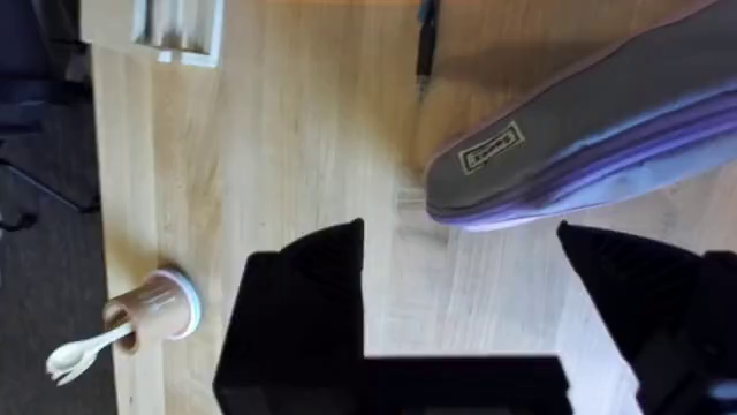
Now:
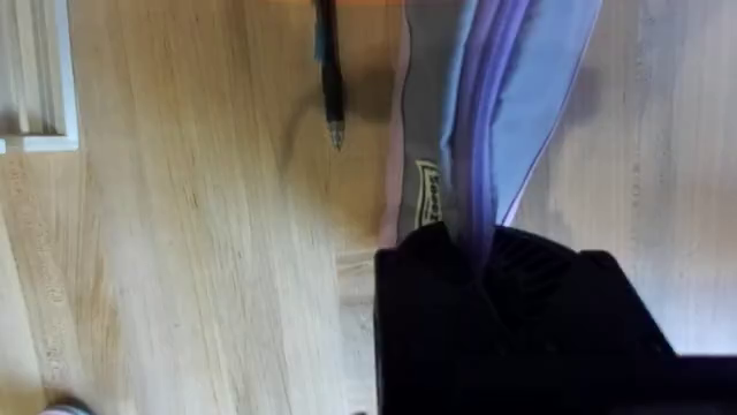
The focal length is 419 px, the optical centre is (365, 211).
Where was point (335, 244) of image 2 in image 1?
[399, 181]
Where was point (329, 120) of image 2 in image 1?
[418, 73]
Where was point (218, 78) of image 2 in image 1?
[333, 25]
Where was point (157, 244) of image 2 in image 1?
[260, 156]
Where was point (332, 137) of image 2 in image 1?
[416, 89]
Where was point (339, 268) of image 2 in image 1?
[399, 201]
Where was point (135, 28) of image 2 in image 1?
out of view
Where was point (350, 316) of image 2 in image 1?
[400, 242]
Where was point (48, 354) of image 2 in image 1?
[166, 227]
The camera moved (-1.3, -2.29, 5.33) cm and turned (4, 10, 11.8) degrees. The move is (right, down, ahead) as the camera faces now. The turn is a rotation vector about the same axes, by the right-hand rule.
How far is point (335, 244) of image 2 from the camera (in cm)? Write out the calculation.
Same point in image 1: (399, 181)
Lens distortion: small
With the camera's turn undone = (399, 181) rotated by (-4, -10, -11.8) degrees = (322, 211)
Shift in y = 211 − 244 = -33 px
Pixels from centre = 211 − 211 = 0 px
Depth = (focal length × move down − pixels from centre × move ahead) ÷ shift = (419 × (-2.29) − 0 × 5.33) ÷ (-33) = (-959.51 − 0) ÷ (-33) = -959.51 ÷ (-33) = 29.1 cm
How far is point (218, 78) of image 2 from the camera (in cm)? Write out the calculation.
Same point in image 1: (333, 25)
Lens distortion: small
With the camera's turn undone = (333, 25) rotated by (-4, -10, -11.8) degrees = (225, 71)
Shift in x = 225 − 218 = 7 px, too small to triangulate
Estimated depth ≈ 28.6 cm
